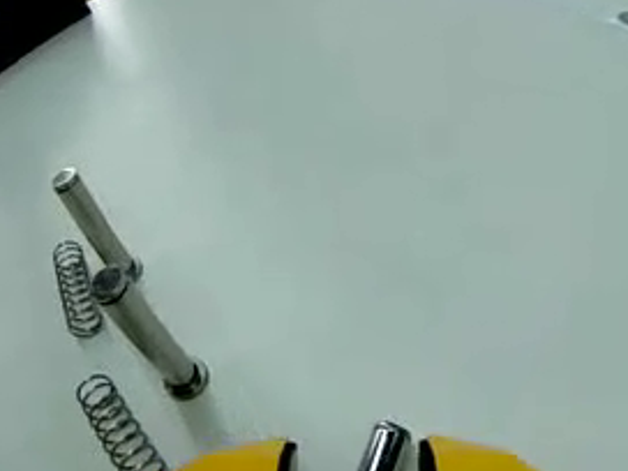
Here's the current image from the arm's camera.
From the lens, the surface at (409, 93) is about 27 cm away.
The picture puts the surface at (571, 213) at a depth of 18 cm.
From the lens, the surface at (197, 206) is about 23 cm away.
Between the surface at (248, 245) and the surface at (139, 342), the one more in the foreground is the surface at (139, 342).
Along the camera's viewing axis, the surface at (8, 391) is 18 cm out.
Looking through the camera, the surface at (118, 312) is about 13 cm away.
